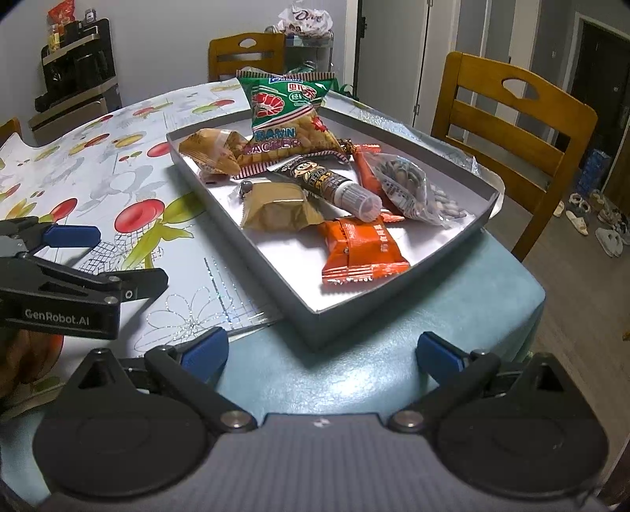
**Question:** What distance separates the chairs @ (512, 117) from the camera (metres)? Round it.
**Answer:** 2.36 m

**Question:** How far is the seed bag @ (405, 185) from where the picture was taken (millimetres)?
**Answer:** 215 mm

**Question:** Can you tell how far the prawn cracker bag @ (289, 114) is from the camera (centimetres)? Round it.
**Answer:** 25 cm

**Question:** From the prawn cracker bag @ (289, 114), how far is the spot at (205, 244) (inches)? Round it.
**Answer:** 6 in

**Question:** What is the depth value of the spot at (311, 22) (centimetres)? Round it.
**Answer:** 107 cm

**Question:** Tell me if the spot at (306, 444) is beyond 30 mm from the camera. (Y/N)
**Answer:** Y

